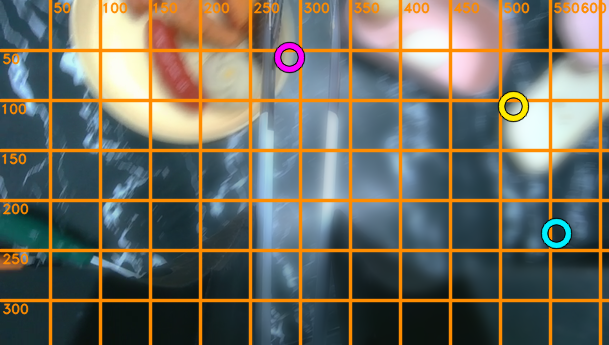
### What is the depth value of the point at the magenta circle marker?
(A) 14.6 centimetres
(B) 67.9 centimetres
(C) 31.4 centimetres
C

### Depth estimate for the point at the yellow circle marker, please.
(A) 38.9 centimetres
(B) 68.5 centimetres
A

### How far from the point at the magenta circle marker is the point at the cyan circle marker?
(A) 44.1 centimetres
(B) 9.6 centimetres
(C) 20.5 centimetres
A

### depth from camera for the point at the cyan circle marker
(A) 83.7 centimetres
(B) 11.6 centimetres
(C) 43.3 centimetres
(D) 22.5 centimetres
C

